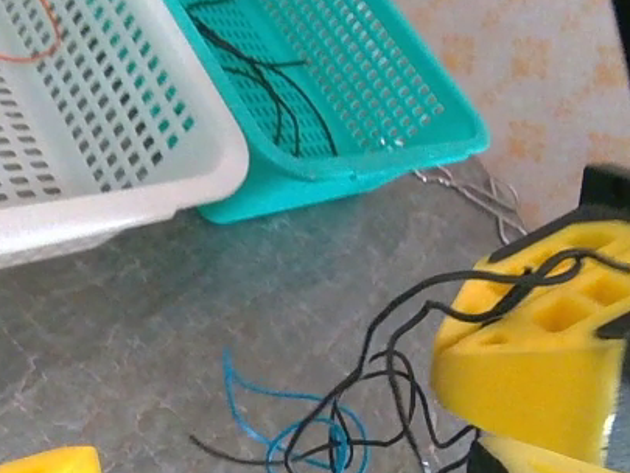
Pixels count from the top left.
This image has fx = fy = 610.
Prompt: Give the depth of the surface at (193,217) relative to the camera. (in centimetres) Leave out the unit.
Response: 40.5

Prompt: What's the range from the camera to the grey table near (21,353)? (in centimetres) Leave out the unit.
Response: 28.7

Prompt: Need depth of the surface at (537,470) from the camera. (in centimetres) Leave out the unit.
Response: 8.0

